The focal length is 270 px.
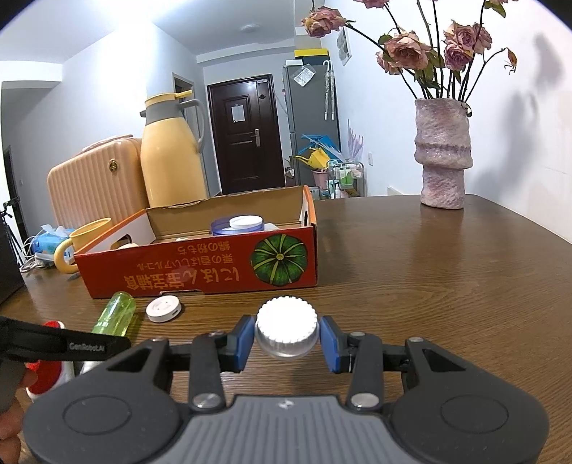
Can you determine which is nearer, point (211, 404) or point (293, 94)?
point (211, 404)

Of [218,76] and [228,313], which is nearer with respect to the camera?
[228,313]

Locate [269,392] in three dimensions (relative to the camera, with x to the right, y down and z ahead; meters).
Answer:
(-0.012, 0.112, 0.164)

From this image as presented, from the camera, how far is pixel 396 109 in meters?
1.22

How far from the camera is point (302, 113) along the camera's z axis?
2.86m

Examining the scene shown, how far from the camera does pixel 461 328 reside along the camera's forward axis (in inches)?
7.51

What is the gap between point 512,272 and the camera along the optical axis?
25.3 cm

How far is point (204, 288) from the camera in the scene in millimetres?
293

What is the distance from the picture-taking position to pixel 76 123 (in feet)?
7.71

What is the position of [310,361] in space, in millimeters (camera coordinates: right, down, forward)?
(19, 99, 189)

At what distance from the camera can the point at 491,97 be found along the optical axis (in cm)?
48.4

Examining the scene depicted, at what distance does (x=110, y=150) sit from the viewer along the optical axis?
0.49m

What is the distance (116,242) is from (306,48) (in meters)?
3.80

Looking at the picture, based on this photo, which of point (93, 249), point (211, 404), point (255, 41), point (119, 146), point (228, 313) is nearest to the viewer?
point (211, 404)

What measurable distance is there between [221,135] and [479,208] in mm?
4682

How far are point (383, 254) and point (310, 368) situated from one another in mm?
215

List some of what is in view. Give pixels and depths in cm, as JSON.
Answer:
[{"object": "box", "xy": [196, 272], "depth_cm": 28.5}, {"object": "white ribbed cap", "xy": [286, 325], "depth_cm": 13.5}]

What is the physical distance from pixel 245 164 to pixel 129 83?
267.2 cm
